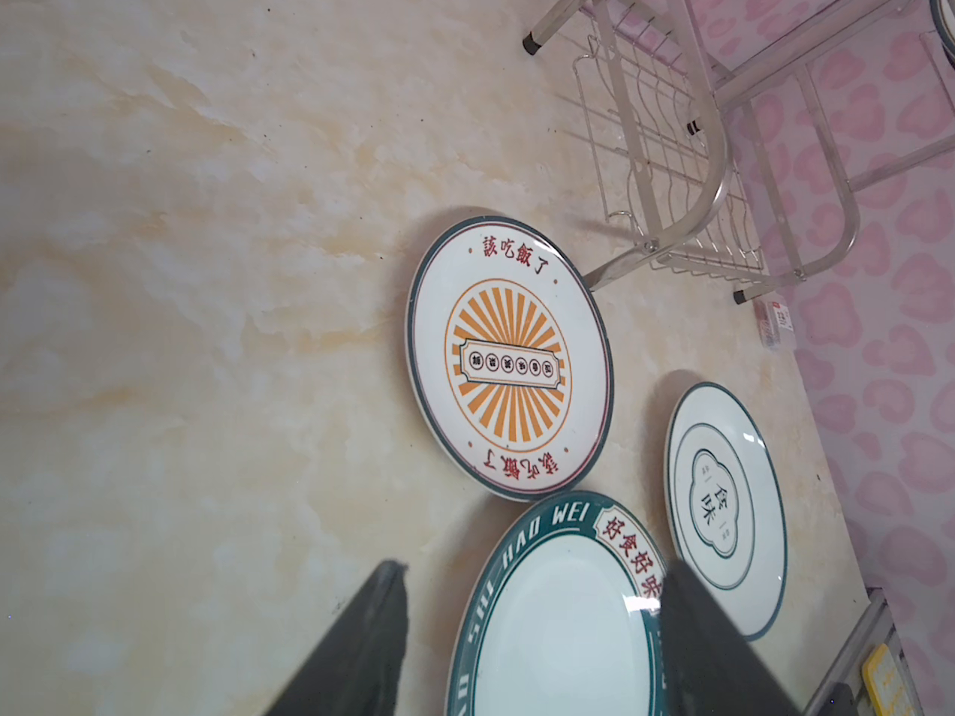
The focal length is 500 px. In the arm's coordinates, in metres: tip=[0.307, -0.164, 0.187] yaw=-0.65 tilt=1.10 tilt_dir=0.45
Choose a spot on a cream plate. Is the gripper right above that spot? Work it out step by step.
Cream plate: pixel (511, 368)
Going straight down, the gripper lands at: (240, 579)
Error right in the picture: about 0.145 m
Error up in the picture: about 0.118 m
Picture right, in the arm's axes = (cos(yaw), sin(yaw)) = (cos(-0.65), sin(-0.65)) = (0.796, -0.605)
Picture up, in the arm's axes = (-sin(yaw), cos(yaw)) = (0.605, 0.796)
Move = error right * picture right + error up * picture up = 0.145 * (0.796, -0.605) + 0.118 * (0.605, 0.796) = (0.187, 0.006) m
Goal = tip + move = (0.307, -0.164) + (0.187, 0.006) = (0.494, -0.158) m
Length of the move = sqrt(0.187^2 + 0.006^2) = 0.187 m
Lined up (within 0.02 m)? 0.187 >= 0.02, so no
